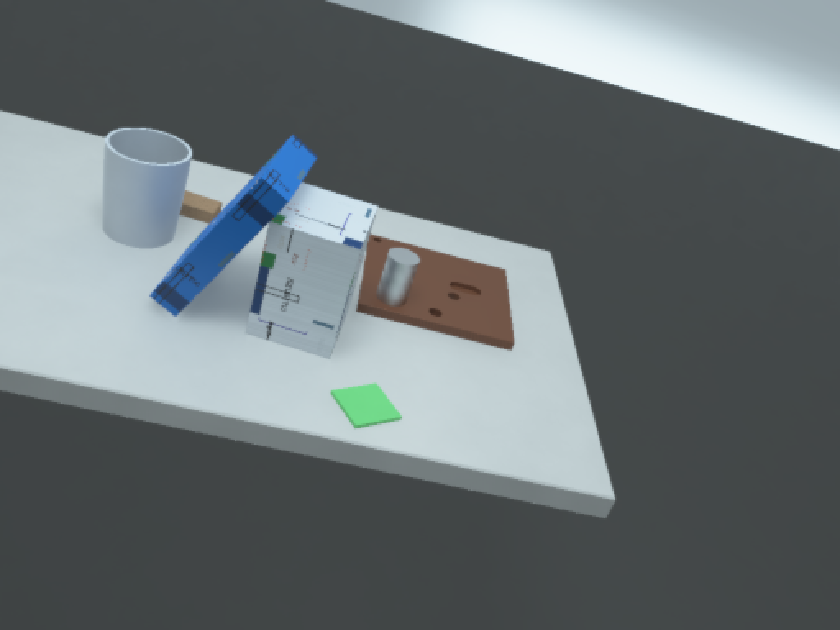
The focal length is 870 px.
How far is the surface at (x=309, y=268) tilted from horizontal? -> 90°.
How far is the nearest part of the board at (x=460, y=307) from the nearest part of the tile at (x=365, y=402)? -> 13.2 centimeters.
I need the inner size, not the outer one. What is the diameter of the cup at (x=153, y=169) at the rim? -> 8.6 centimeters.
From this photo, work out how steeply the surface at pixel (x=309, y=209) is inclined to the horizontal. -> 0°.
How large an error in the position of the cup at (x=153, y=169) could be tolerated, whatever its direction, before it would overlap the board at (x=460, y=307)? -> 22.7 centimeters.
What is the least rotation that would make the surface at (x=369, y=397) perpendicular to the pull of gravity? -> 0°.
